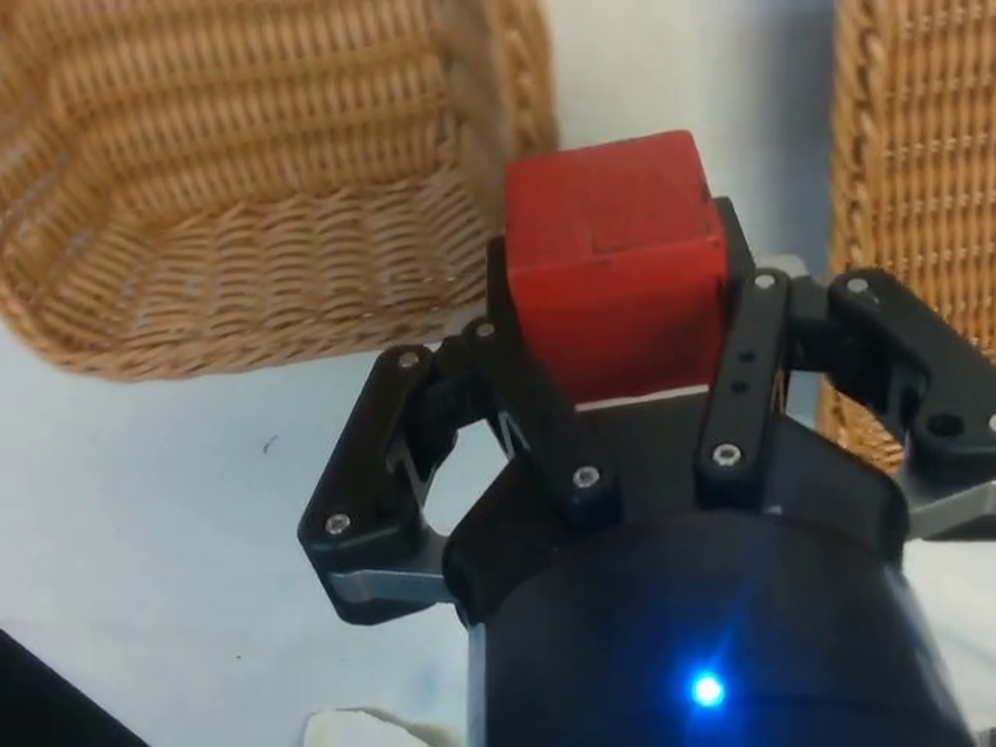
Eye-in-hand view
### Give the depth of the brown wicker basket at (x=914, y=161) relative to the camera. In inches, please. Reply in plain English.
Looks like 13.9 in.

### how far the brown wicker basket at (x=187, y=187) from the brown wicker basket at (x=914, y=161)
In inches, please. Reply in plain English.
I get 10.6 in.

